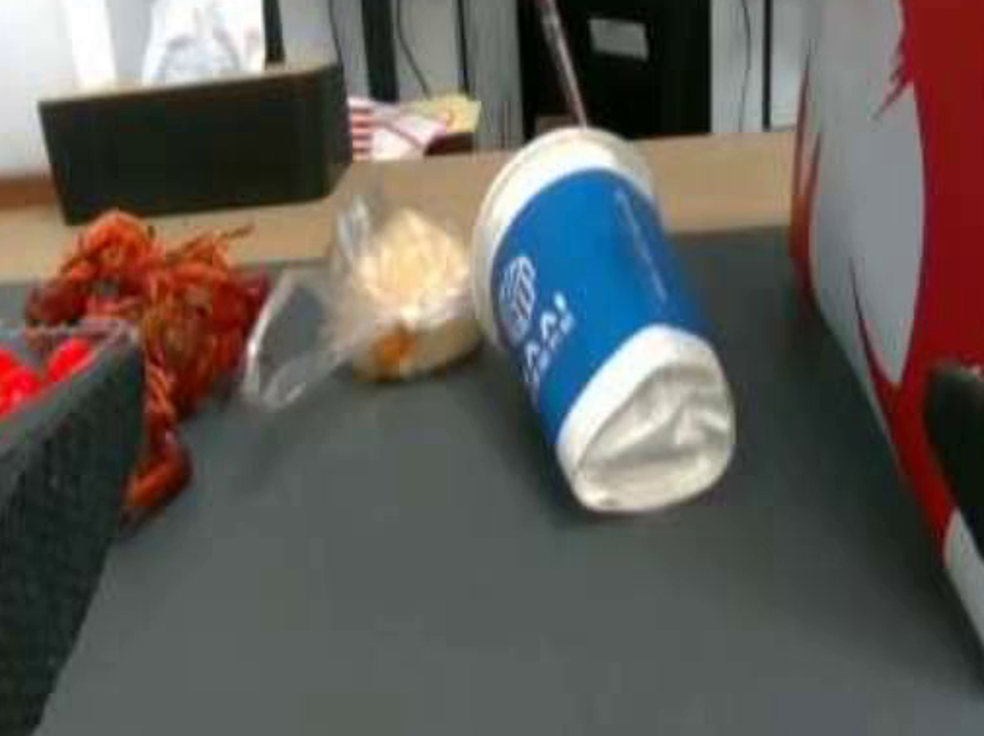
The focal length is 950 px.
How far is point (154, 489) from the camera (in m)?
0.384
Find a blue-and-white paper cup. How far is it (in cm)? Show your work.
Location: (579, 289)
Endpoints: (509, 355), (686, 290)
Apparent size = √((686 − 509)² + (355 − 290)²) = 189 px
True size ≈ 7.3 cm
Depth = focal length × true size ÷ apparent size = 950 × 7.3 ÷ 189 = 36.7 cm
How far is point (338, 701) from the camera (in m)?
0.293
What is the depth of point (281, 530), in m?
0.373
